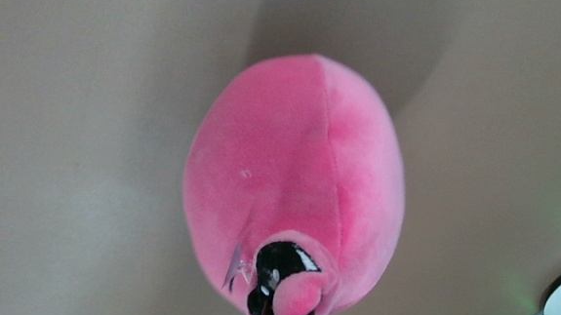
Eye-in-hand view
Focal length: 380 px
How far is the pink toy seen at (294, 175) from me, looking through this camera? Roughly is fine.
Its depth is about 18 centimeters.
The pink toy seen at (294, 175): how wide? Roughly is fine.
Probably around 13 centimeters.
